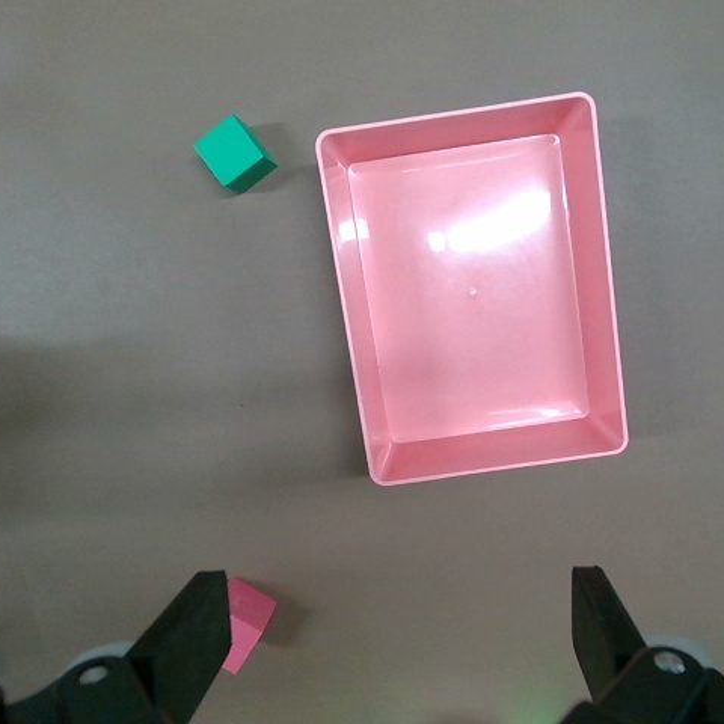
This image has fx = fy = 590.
The estimated width of the green cube seen at (230, 150) is 51 millimetres.
The image puts the green cube seen at (230, 150) at a depth of 544 millimetres.
